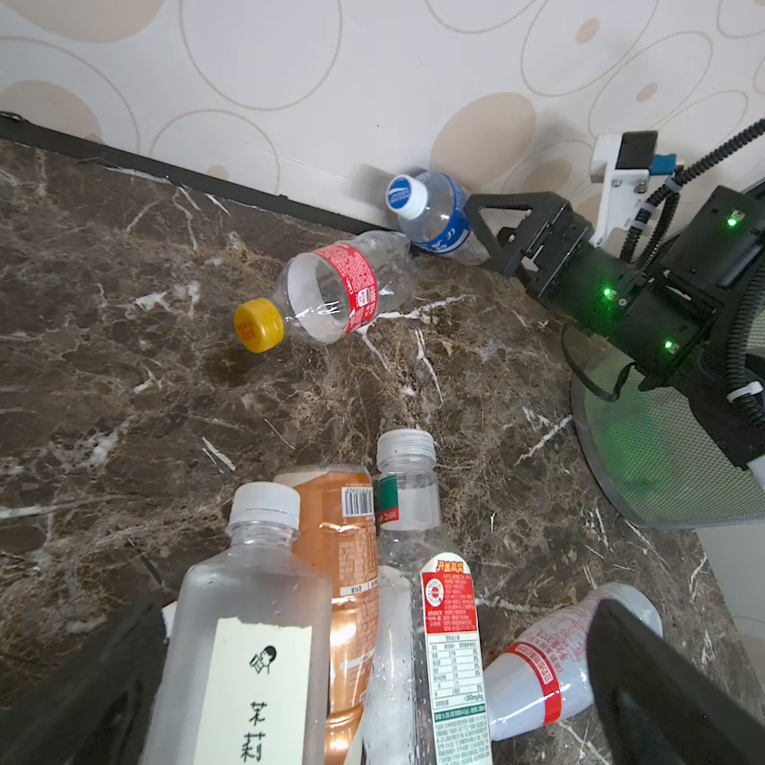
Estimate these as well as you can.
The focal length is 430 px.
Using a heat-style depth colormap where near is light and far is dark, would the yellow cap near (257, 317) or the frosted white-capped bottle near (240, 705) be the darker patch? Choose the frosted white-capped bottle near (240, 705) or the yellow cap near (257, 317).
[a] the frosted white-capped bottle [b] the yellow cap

[b] the yellow cap

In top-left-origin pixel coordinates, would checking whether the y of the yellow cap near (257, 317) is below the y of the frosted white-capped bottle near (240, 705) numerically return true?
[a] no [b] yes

[b] yes

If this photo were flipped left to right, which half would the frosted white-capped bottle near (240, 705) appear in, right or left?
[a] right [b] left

[a] right

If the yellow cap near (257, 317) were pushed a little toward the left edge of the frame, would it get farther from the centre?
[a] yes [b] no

[a] yes

